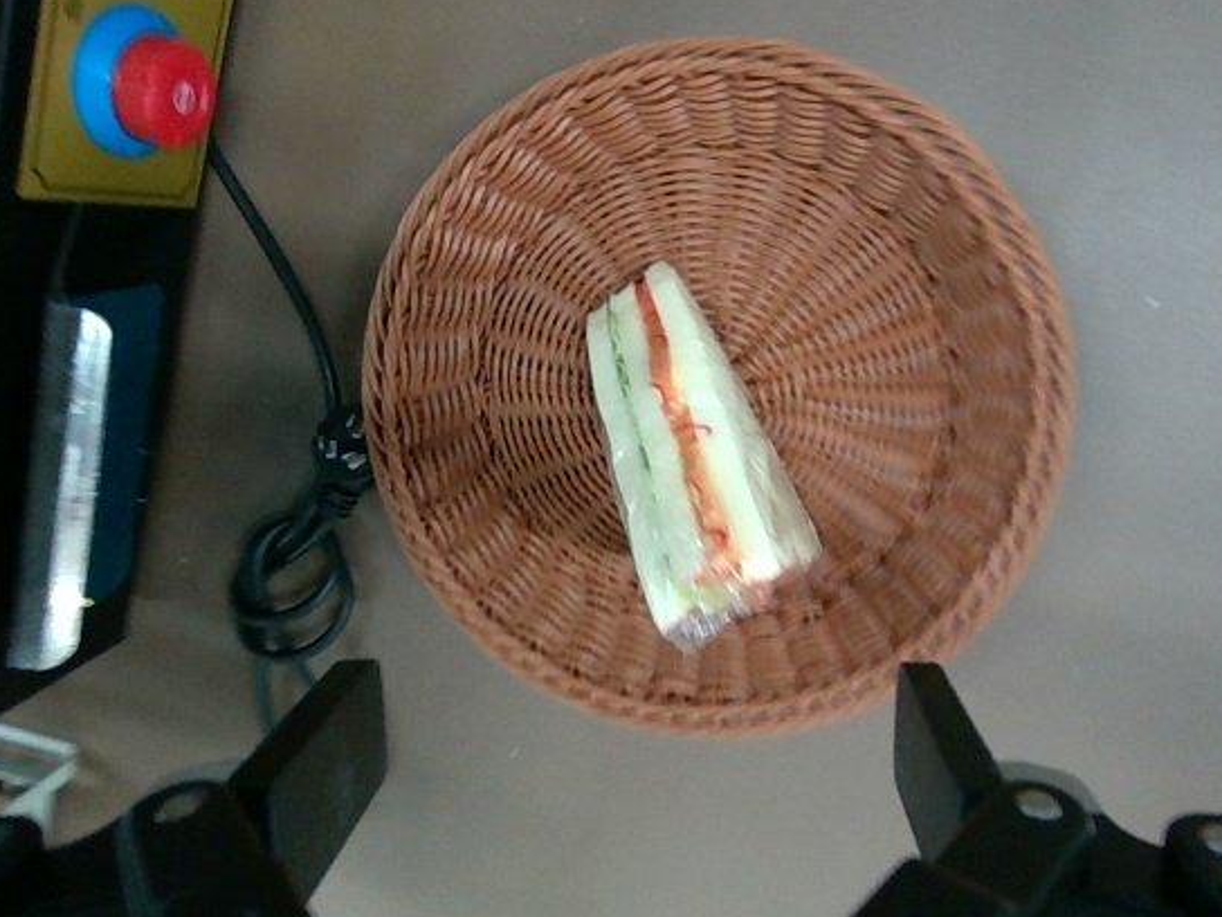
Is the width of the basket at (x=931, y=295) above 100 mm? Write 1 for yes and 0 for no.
1
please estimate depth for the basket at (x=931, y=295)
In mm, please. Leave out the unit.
387
